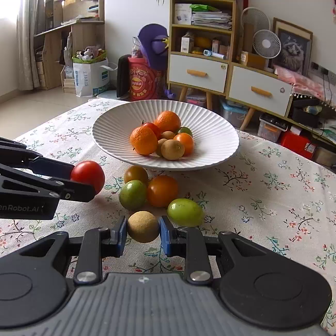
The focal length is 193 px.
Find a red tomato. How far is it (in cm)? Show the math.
Pixel: (88, 175)
Endpoints: (74, 166), (104, 182)
Size in pixels = √((104 − 74)² + (182 − 166)²) = 34 px
True size ≈ 3.4 cm
Depth = focal length × true size ÷ size in pixels = 193 × 3.4 ÷ 34 = 19.3 cm
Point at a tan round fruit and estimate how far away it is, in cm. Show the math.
Pixel: (143, 226)
Endpoints: (143, 210), (143, 242)
Size in pixels = 242 − 210 = 32 px
True size ≈ 2.2 cm
Depth = focal length × true size ÷ size in pixels = 193 × 2.2 ÷ 32 = 13.3 cm
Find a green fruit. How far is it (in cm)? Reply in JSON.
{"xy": [185, 212], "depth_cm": 16.8}
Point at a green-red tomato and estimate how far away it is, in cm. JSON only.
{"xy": [133, 194], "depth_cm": 18.6}
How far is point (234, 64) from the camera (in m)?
0.815
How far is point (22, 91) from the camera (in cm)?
180.0
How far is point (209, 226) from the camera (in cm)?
17.8
